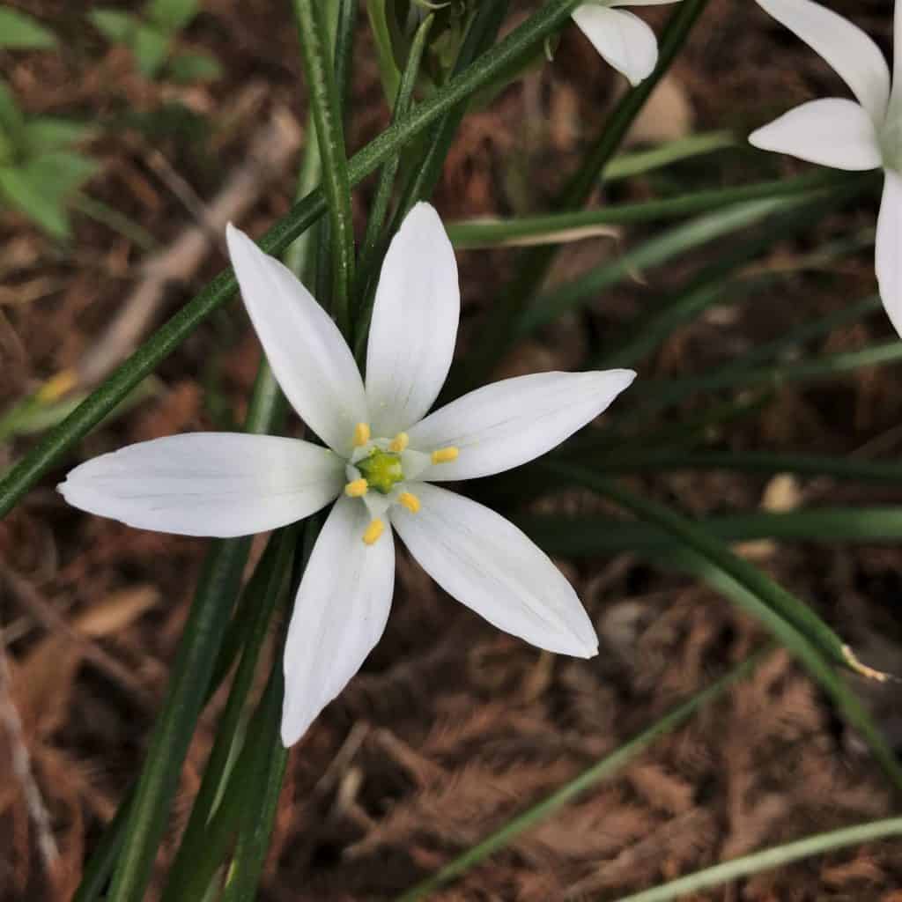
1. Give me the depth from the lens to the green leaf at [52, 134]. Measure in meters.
The green leaf at [52, 134] appears at a camera distance of 0.160 m.
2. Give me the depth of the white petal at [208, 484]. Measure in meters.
The white petal at [208, 484] appears at a camera distance of 0.101 m.
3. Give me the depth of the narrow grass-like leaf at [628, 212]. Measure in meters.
The narrow grass-like leaf at [628, 212] appears at a camera distance of 0.124 m.
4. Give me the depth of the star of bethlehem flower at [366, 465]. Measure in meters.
The star of bethlehem flower at [366, 465] appears at a camera distance of 0.111 m.
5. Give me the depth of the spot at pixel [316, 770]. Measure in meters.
The spot at pixel [316, 770] appears at a camera distance of 0.167 m.
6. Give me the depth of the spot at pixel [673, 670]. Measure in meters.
The spot at pixel [673, 670] appears at a camera distance of 0.183 m.
